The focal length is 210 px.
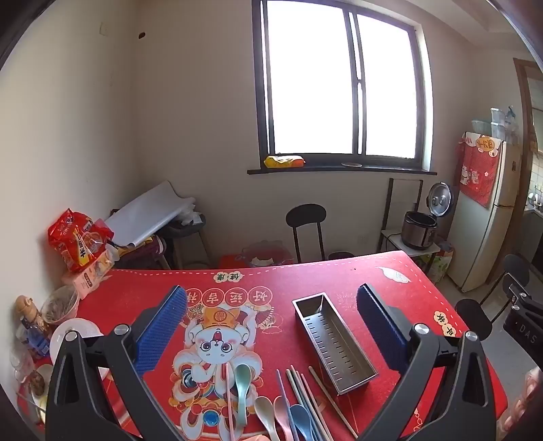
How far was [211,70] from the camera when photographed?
1007 millimetres

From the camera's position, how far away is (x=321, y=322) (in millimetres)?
503

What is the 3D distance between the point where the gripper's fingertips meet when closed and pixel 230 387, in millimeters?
388

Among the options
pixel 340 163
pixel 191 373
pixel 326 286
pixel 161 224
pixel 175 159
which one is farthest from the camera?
pixel 340 163

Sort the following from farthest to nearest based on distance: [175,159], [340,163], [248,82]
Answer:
[340,163] → [175,159] → [248,82]

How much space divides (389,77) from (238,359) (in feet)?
6.418

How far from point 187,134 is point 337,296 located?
4.021ft

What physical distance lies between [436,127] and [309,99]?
3.699 ft

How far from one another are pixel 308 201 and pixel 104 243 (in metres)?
1.224

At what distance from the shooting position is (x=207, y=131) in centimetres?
117.5

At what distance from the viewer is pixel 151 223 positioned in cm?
96.5

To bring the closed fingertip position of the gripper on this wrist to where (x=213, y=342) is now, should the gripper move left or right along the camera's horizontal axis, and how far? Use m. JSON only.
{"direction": "left", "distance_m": 0.140}

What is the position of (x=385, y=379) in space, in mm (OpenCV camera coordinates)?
(259, 343, 318)

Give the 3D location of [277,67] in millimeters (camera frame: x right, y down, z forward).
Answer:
(49, -1056, 1102)

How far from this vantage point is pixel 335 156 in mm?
1401

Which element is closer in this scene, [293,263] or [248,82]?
[248,82]

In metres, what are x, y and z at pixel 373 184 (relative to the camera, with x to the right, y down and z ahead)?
(0.757, -0.302, 1.375)

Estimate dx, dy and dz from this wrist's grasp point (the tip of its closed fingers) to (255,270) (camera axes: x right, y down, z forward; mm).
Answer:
(-51, 123, 590)

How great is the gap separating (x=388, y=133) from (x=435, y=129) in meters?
0.466

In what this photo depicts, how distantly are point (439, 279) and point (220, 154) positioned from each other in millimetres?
2098

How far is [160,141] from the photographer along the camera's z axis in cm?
116.4

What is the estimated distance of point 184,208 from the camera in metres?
1.172

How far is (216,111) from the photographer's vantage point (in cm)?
113.0

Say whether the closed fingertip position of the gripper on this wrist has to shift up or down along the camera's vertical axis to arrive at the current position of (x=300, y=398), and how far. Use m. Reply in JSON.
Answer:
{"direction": "down", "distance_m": 0.316}

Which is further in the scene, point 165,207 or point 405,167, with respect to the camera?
point 405,167

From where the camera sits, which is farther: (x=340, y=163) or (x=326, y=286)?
(x=340, y=163)

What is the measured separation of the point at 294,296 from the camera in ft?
1.973
